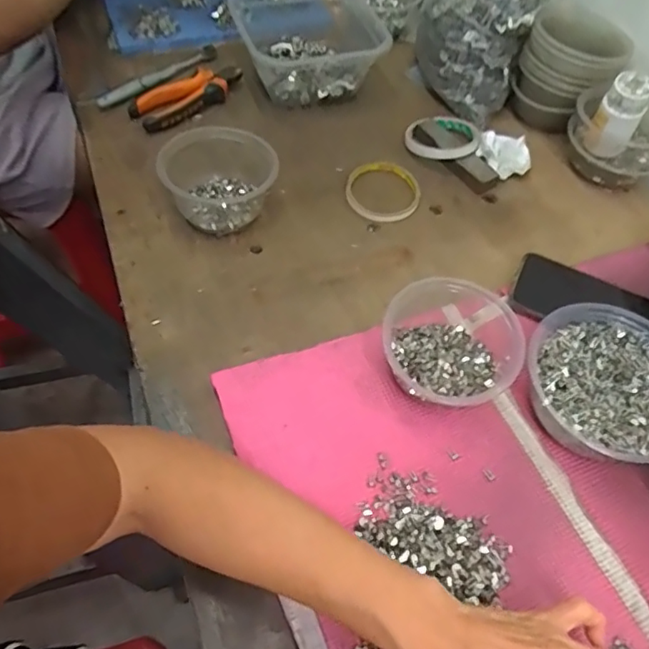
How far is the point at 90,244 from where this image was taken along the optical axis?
108.7 centimetres

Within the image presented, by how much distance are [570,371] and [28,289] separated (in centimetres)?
70.3

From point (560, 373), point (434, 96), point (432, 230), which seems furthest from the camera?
point (434, 96)

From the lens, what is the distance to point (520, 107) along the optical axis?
28.16 inches

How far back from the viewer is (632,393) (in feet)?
1.487

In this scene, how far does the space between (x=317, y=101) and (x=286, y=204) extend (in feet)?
0.572

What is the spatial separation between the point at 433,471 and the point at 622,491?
0.492 feet

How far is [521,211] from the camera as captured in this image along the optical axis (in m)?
0.636

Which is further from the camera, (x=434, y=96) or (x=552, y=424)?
(x=434, y=96)

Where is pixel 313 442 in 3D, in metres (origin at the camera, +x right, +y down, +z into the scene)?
(-0.009, 0.095, 0.456)

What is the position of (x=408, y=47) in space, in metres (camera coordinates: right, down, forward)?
(0.119, -0.393, 0.803)

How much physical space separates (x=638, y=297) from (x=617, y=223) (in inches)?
3.87

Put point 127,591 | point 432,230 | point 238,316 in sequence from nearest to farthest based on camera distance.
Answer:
point 238,316
point 432,230
point 127,591

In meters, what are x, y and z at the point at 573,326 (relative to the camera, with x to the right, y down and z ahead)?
(0.210, 0.002, 0.476)

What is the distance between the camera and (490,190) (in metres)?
0.643

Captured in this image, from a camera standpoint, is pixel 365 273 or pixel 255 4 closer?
pixel 365 273

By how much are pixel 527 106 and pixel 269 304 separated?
1.424ft

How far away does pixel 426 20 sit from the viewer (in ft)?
2.233

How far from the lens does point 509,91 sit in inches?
27.87

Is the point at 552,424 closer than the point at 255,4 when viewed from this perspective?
Yes

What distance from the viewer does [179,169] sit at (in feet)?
1.832

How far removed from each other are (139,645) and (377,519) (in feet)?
2.498

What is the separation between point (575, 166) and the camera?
0.677 meters
